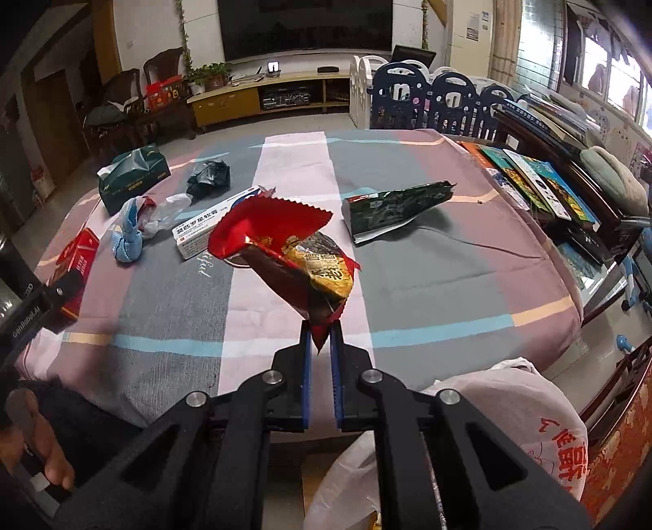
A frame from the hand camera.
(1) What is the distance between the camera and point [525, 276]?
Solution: 235 millimeters from the camera.
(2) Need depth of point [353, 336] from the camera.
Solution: Roughly 209 millimeters from the viewpoint.
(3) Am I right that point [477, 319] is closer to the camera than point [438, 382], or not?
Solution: no
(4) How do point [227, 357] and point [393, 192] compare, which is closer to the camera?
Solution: Point [227, 357] is nearer the lens.
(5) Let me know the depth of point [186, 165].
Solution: Its depth is about 451 millimeters.
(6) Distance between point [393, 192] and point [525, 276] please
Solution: About 197 millimeters apart.
